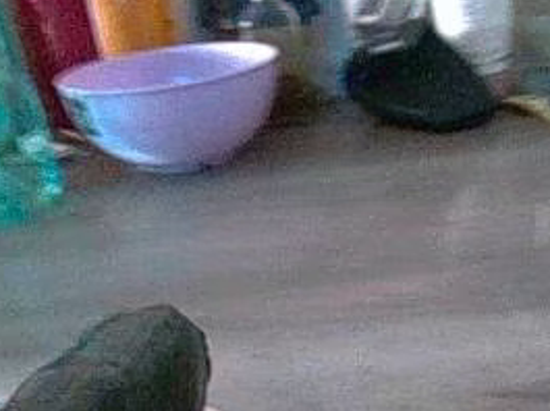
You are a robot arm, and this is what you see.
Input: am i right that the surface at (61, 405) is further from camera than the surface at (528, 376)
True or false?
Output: False.
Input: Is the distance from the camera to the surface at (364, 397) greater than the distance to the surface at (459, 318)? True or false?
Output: False.
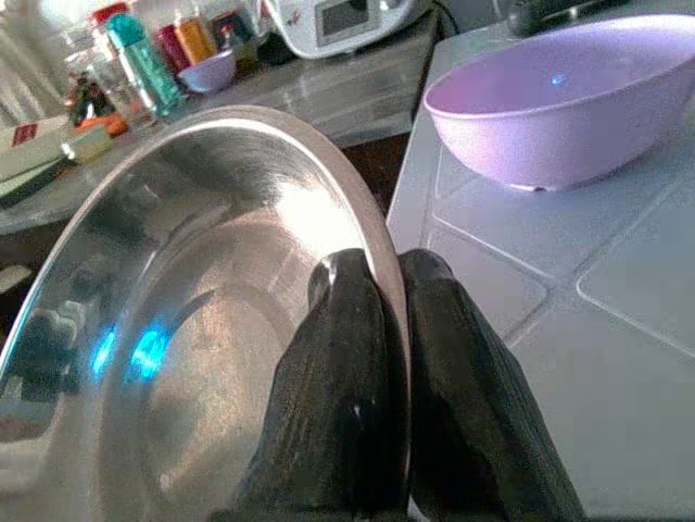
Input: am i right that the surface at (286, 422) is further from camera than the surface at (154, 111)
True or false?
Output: False.
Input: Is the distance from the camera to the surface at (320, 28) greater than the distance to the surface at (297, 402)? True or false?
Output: True.
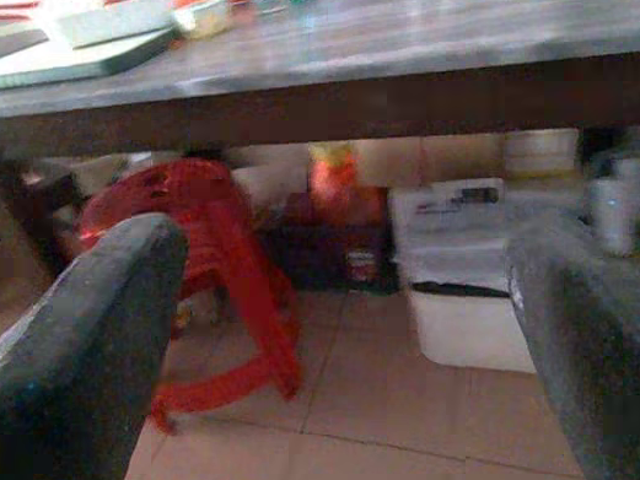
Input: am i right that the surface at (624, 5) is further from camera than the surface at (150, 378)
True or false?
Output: True.
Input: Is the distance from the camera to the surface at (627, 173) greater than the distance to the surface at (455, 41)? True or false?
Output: True.
